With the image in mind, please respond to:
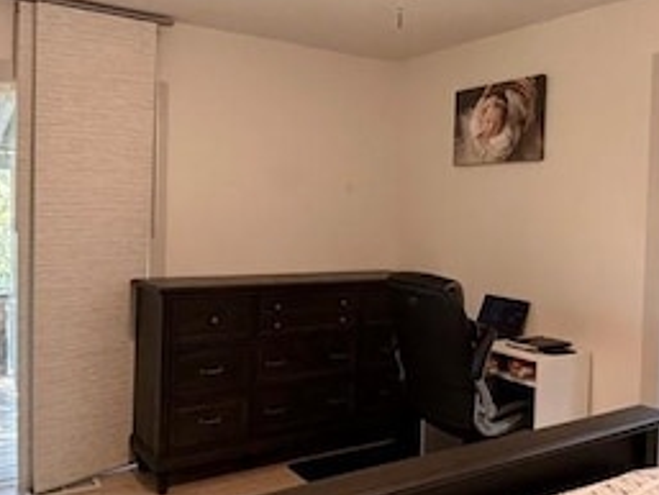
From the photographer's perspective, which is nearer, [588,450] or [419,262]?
[588,450]

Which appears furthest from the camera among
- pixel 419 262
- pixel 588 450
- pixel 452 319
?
pixel 419 262

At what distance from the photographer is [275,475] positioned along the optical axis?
139 inches

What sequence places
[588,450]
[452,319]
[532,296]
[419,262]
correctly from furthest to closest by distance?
[419,262]
[532,296]
[452,319]
[588,450]

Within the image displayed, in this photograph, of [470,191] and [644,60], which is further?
[470,191]

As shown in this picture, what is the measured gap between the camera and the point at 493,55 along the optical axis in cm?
376

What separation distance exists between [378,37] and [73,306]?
220 centimetres

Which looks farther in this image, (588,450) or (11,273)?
(11,273)

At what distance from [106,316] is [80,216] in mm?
521

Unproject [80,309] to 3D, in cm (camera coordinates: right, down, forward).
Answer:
(-123, 30, 336)

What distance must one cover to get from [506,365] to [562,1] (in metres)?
1.77

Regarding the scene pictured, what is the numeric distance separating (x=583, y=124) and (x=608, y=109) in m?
0.15

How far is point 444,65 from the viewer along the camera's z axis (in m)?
4.10

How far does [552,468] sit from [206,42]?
2.90m

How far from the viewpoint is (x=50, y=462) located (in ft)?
10.8

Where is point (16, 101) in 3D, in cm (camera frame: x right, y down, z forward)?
(-147, -69, 319)

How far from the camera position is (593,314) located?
3.25m

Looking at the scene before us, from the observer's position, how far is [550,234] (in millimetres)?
3475

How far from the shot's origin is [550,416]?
315cm

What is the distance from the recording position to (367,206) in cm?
437

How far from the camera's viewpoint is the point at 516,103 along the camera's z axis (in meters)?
3.59

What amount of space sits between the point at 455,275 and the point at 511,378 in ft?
3.02

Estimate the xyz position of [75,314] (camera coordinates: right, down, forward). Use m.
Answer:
(-1.25, 0.32, 3.35)
